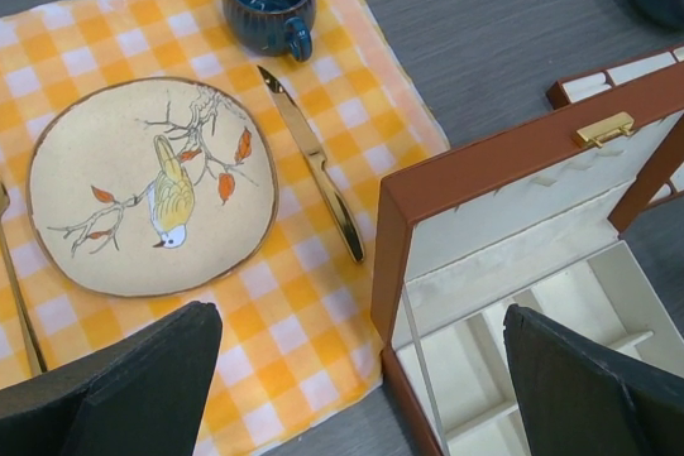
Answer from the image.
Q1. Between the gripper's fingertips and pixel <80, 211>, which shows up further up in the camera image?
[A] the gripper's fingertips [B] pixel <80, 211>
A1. [B] pixel <80, 211>

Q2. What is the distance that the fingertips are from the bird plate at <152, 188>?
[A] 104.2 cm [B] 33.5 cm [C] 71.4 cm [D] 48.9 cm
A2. [B] 33.5 cm

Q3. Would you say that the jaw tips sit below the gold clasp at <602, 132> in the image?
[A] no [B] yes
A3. [B] yes

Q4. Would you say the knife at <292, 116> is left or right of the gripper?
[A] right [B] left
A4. [B] left

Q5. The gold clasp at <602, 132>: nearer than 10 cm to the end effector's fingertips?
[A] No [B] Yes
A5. [A] No

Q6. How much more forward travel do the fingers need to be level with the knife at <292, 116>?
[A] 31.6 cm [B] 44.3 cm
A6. [A] 31.6 cm

